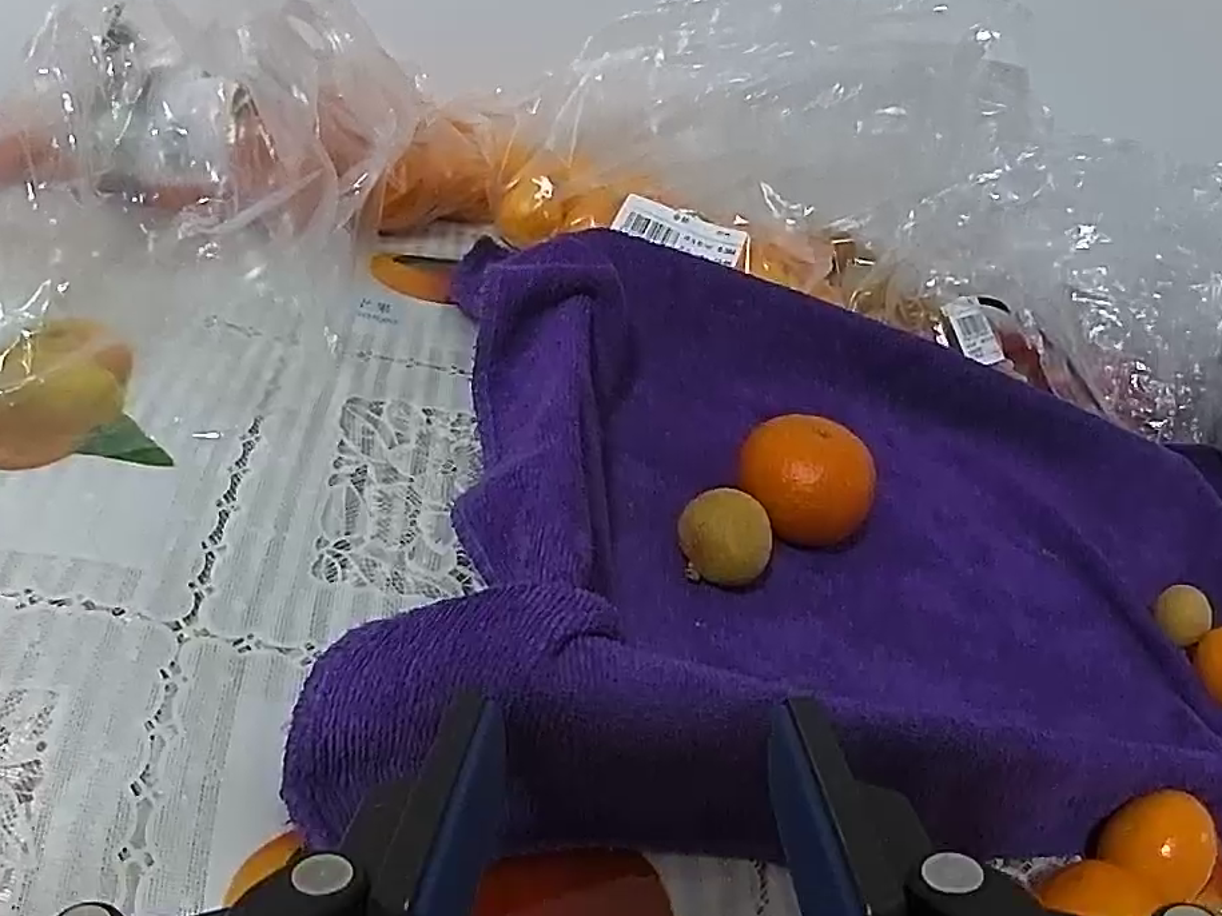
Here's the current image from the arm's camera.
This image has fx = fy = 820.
Question: Fingers open to 0.05 m. Is the small yellow-green fruit at 724,534 narrow enough for them?
Answer: Yes

Question: Which way along the image's horizontal axis does the small yellow-green fruit at 724,534 need to go to meet the purple towel at 918,518? Reply with left or right.
Answer: Right

Question: Work out the camera-relative left/right, up/down and forward/back move that takes the mandarin at 807,478 to the spot where the small yellow-green fruit at 724,534 is.
Answer: 0.026 m to the left, 0.015 m down, 0.021 m back

